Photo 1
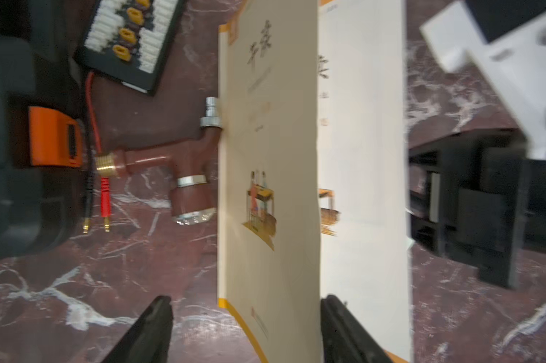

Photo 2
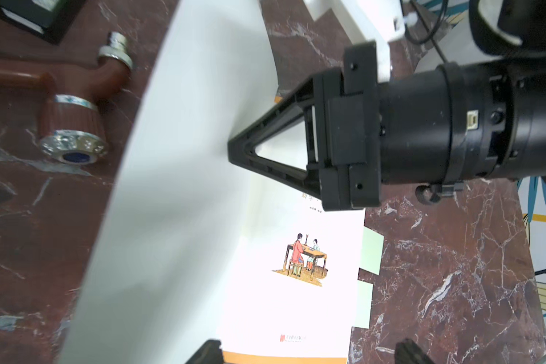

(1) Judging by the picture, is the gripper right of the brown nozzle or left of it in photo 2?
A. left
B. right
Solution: B
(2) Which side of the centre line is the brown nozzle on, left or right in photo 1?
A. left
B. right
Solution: A
